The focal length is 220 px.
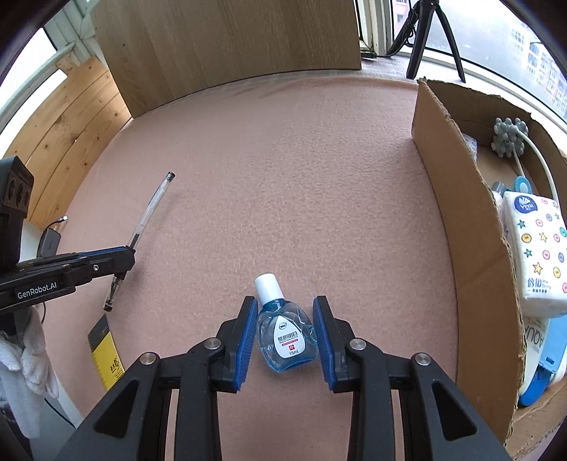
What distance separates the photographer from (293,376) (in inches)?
4.42

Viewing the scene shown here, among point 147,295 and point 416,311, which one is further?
point 147,295

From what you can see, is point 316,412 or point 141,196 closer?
point 316,412

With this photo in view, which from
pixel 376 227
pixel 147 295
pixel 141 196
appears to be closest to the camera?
pixel 376 227

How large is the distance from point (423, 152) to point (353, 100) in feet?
0.38

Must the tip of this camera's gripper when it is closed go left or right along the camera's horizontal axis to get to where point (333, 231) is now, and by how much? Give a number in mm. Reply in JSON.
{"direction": "right", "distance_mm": 32}

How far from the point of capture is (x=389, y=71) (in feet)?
0.77

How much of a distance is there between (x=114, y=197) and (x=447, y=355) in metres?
0.40

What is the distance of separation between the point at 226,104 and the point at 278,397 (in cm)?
34.7

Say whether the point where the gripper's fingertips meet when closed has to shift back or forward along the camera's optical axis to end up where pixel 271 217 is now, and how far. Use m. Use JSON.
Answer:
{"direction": "forward", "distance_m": 0.031}

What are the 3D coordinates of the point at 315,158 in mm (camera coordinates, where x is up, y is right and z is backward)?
(75, 27, -176)

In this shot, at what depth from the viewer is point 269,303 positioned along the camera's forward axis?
0.11m

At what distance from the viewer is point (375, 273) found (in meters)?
0.13

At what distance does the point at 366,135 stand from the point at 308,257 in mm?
131

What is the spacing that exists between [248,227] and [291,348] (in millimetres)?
96

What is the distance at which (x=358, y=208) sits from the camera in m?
0.15

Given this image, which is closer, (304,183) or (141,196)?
(304,183)

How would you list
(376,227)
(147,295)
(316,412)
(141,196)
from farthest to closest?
(141,196), (147,295), (376,227), (316,412)

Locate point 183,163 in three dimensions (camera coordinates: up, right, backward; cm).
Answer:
(9.6, -11.7, -22.1)

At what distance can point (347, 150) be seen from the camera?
172 millimetres

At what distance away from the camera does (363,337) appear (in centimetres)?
11.3

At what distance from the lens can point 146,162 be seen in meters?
0.25

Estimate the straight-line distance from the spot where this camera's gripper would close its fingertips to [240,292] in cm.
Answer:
3.4

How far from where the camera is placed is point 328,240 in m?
0.14

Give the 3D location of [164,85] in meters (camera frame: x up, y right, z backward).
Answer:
(0.345, -0.258, -0.320)

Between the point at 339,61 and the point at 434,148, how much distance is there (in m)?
0.25

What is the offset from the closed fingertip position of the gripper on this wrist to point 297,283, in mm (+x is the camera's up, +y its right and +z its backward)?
(13, 7, -7)
